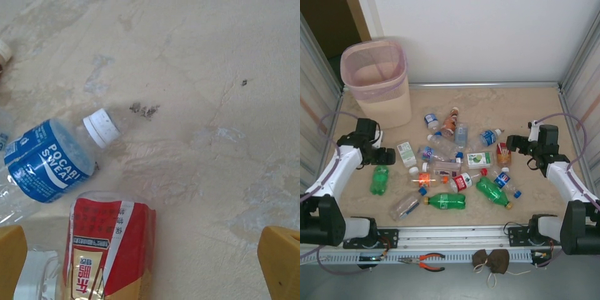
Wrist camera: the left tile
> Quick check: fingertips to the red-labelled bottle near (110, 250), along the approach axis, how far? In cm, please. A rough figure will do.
~4 centimetres
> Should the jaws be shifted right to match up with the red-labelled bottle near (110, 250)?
no
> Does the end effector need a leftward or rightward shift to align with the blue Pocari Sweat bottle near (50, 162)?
left
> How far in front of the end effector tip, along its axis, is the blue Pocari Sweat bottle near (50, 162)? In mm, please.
~96 millimetres
